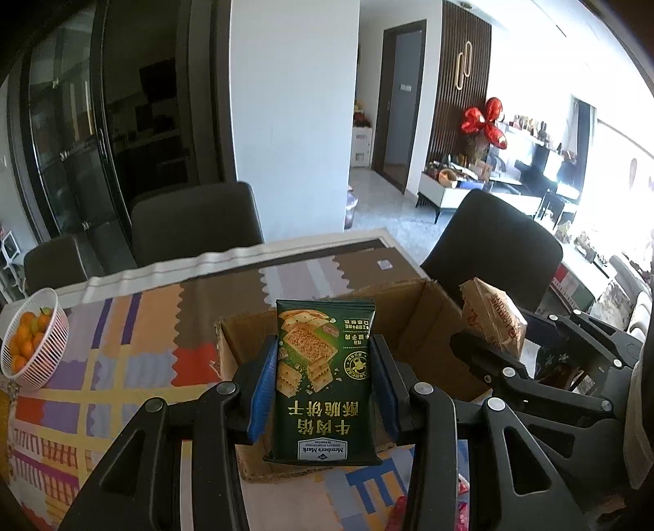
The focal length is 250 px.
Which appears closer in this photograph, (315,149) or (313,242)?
(313,242)

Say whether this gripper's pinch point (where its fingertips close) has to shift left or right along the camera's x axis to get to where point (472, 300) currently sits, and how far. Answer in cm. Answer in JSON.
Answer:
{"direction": "right", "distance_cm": 8.0}

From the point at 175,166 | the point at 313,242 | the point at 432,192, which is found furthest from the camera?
the point at 175,166

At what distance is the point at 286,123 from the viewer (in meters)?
1.014

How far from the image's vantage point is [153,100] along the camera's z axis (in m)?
2.003

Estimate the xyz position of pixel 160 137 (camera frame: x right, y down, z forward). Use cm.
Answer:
(-196.8, -168.9, 219.0)

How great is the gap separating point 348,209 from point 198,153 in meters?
1.157

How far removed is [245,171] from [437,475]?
1.283 metres

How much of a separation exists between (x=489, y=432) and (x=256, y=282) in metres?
0.457

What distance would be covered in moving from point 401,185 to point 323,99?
2081 mm

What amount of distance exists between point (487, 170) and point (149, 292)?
2804 millimetres

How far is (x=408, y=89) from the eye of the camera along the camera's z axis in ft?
8.183

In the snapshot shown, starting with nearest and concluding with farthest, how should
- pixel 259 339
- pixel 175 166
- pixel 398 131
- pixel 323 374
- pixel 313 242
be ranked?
1. pixel 323 374
2. pixel 259 339
3. pixel 313 242
4. pixel 175 166
5. pixel 398 131

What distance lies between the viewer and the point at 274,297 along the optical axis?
0.444 metres

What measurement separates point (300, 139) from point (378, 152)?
8.096ft

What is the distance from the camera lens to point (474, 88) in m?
1.588

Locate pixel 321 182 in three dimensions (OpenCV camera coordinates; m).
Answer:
(-0.012, -0.511, 1.283)

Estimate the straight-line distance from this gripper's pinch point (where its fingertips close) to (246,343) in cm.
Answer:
14.1

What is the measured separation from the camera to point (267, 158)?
3.624ft

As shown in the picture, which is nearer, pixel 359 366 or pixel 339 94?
pixel 359 366

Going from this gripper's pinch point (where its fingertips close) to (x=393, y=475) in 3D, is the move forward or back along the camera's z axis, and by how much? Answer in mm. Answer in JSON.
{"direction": "forward", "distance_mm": 96}

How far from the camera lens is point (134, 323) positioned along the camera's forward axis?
372 mm

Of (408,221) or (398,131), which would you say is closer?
(408,221)

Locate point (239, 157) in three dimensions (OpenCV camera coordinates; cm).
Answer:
(-40.5, -57.7, 105.7)

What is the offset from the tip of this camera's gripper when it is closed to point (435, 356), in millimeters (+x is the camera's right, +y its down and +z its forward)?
(137, 61, 145)

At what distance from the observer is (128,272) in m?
0.478

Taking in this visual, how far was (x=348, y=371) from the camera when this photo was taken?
0.109 metres
